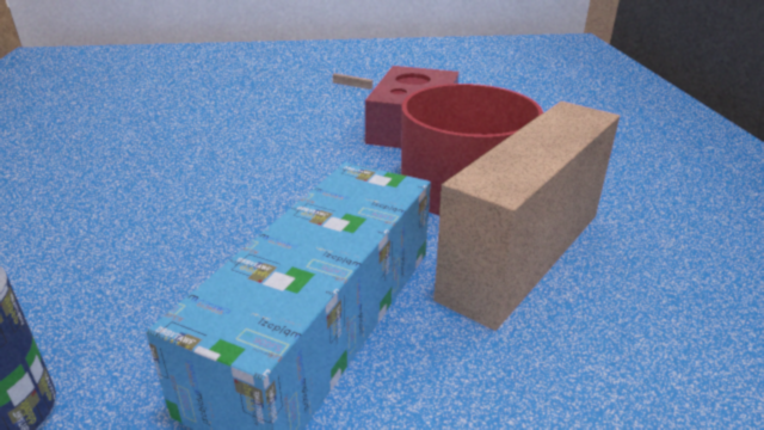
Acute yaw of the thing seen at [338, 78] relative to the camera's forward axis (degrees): 64
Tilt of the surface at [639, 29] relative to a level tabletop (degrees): 90
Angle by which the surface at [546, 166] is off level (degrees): 0
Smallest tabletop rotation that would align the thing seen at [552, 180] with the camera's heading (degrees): 38
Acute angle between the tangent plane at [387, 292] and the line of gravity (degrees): 0
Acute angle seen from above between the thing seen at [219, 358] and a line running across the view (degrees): 64
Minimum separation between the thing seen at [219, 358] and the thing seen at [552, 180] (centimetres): 3.0
